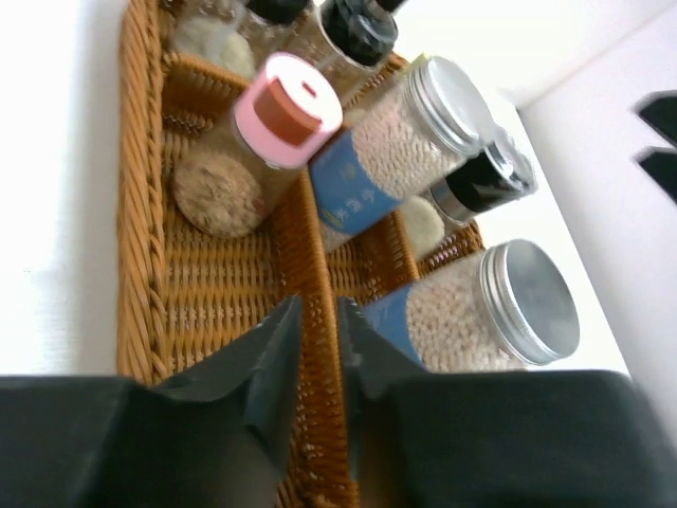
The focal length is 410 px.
[request] In a straight line, how far is the pink-capped bottle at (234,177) from the fingertips? Give it in centimetres. Use a full sentence.
[reply] The pink-capped bottle is located 11.3 cm from the end effector's fingertips.
